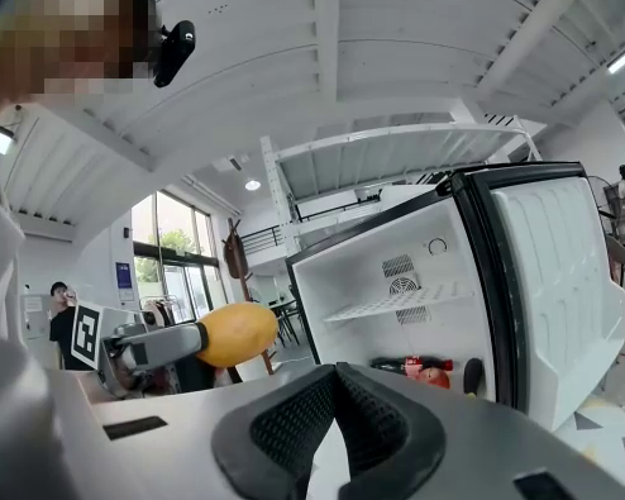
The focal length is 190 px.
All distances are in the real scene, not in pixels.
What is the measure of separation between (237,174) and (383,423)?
587.8 centimetres

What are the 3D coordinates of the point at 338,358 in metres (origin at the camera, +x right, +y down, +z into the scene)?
(0.066, 0.294, 0.464)

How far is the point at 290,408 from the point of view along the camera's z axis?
0.065 metres

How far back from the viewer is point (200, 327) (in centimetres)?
14.7

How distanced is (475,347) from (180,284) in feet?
17.955

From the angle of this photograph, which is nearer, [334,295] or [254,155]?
[334,295]

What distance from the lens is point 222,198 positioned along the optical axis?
581.3cm

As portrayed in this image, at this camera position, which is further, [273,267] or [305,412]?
[273,267]

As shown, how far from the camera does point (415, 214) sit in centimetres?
28.0

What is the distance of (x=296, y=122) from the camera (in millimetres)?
1631

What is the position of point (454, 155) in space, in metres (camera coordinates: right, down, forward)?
(1.113, -0.798, 1.223)

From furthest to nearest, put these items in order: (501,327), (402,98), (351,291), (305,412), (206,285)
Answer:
(206,285), (402,98), (351,291), (501,327), (305,412)

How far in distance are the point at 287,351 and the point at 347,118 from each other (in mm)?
3141

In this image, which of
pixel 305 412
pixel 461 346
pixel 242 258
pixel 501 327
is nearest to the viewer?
pixel 305 412

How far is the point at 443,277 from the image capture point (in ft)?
1.347

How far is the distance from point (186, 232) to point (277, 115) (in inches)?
186.90

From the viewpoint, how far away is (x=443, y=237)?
410 millimetres

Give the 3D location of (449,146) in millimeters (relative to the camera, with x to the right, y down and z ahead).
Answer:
(951, -772, 1088)

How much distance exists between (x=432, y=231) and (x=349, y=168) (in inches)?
37.24

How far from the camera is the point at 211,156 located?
5.580ft

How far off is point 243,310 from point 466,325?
0.504 meters

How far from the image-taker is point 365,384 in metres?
0.074

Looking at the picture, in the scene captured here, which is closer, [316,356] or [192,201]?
[316,356]
